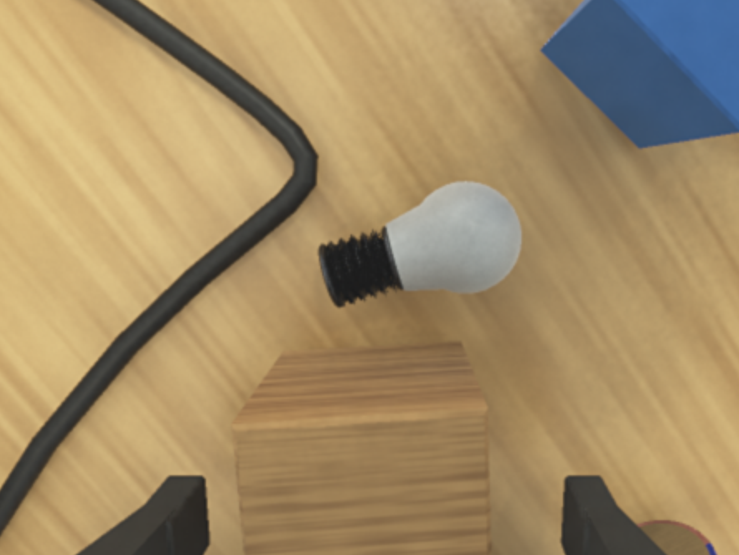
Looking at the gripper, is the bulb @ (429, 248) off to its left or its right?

To center on the bulb @ (429, 248), the arm must translate right.

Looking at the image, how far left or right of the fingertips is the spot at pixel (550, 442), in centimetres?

Relative to the jaws, the side-to-side position of the spot at pixel (550, 442) is 4.6cm right.

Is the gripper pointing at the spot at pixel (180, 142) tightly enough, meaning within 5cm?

No.

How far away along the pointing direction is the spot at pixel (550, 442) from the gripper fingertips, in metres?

Along the tool axis, the spot at pixel (550, 442) sits beyond the tool tip by 0.026m.

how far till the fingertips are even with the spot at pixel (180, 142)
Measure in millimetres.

The forward offset of the spot at pixel (180, 142) from the gripper's fingertips along the gripper's pointing direction is 23mm.

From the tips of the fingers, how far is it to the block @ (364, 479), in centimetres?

The block @ (364, 479) is located 3.3cm from the end effector's fingertips.

